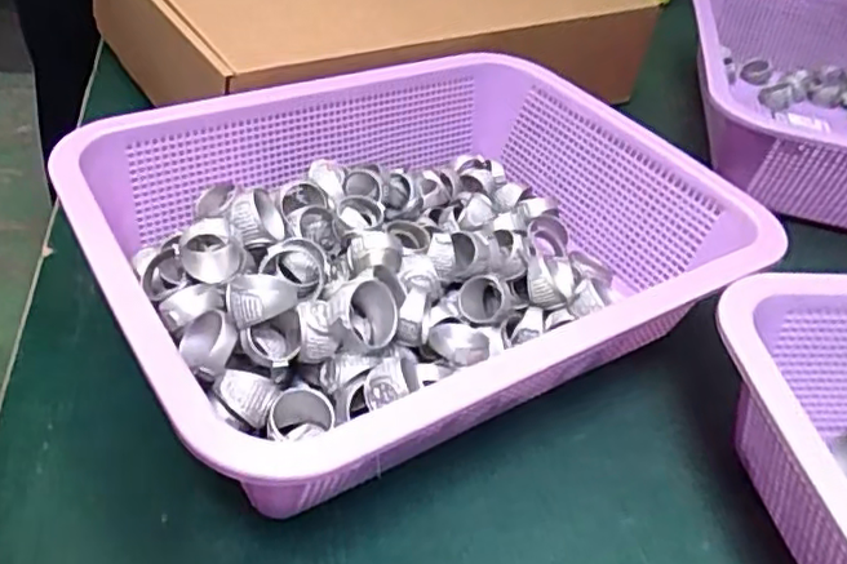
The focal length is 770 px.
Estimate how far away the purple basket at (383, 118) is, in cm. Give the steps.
Edges: (184, 445), (730, 182)
Actual size ≈ 30.7 cm
Size in pixels = √((730 − 184)² + (445 − 182)²) = 606 px
Distance = focal length × actual size ÷ size in pixels = 770 × 30.7 ÷ 606 = 39.0 cm
